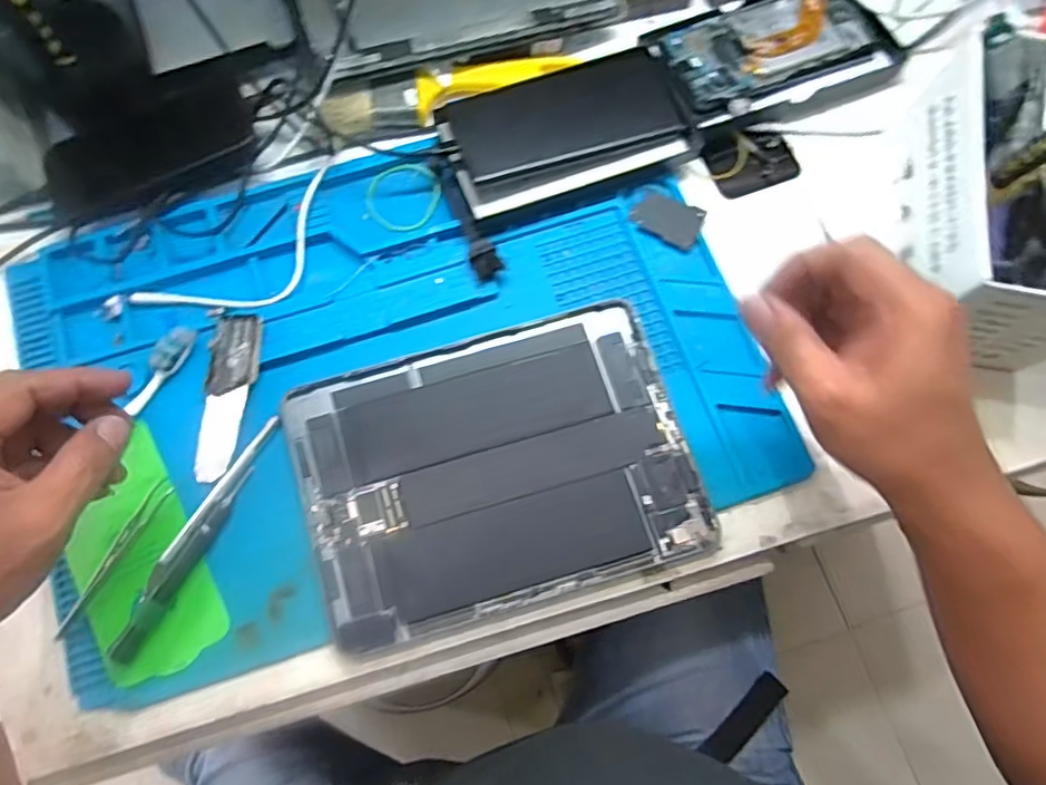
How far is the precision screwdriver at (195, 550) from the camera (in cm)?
39.4
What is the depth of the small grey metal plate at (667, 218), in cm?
44.8
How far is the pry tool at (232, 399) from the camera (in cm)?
41.7
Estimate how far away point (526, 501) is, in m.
0.41
